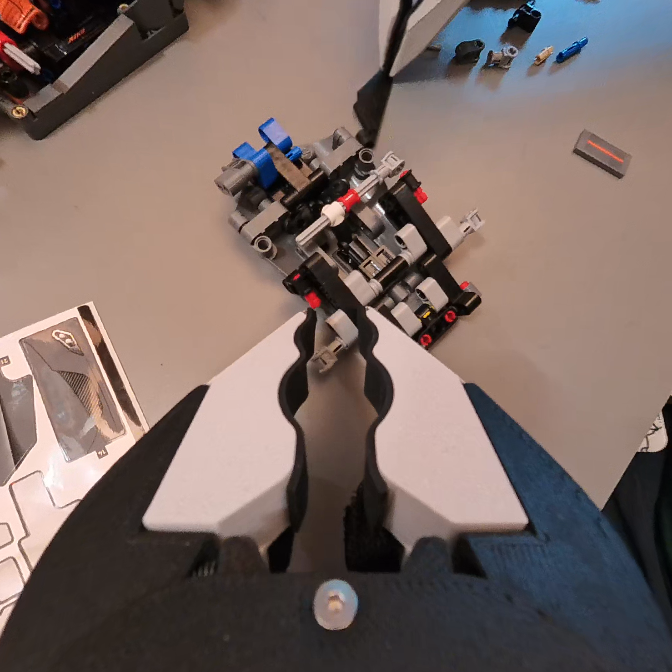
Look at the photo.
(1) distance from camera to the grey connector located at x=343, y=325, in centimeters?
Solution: Depth: 15.1 centimeters.
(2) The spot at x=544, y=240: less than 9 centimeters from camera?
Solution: no
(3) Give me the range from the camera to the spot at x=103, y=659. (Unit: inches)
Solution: Its depth is about 1.7 inches.
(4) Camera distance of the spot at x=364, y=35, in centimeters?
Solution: It's roughly 22.0 centimeters from the lens.
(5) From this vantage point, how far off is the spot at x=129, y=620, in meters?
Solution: About 0.046 meters from the camera.
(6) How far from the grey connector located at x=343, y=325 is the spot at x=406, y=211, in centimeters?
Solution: It comes to 5.8 centimeters.
